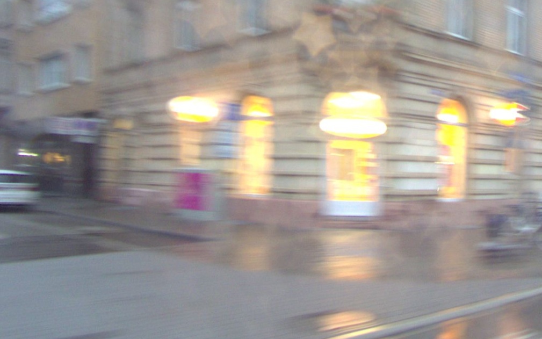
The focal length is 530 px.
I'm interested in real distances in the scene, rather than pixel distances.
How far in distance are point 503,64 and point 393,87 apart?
4803 mm

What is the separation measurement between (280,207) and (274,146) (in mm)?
1681

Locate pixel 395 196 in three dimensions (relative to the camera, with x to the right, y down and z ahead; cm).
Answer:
(328, 69, 1373)

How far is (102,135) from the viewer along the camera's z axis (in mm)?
23239

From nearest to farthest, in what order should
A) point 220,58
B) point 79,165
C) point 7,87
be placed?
point 220,58 < point 79,165 < point 7,87

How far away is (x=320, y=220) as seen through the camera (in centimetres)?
1393

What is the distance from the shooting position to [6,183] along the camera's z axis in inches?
804

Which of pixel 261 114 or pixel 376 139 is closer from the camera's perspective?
pixel 376 139

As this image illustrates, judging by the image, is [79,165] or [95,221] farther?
[79,165]

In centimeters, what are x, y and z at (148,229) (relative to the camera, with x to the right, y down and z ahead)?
(-328, 158, 1532)

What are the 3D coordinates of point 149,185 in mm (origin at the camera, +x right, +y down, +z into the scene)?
(-4306, 548, 20218)

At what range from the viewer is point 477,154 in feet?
50.3

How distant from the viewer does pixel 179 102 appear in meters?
16.5

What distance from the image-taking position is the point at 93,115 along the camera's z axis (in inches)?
953

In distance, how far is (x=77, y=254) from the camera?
35.5 feet

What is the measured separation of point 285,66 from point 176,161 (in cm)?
618

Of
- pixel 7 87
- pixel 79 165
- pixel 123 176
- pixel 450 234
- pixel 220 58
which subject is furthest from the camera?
pixel 7 87

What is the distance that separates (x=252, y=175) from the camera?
1688 centimetres

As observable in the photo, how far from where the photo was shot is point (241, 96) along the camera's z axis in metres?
16.3

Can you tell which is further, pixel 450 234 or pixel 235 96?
pixel 235 96

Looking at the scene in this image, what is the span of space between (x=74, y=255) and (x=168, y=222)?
5647mm

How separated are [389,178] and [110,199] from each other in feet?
42.2

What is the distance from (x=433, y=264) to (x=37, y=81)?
24857mm
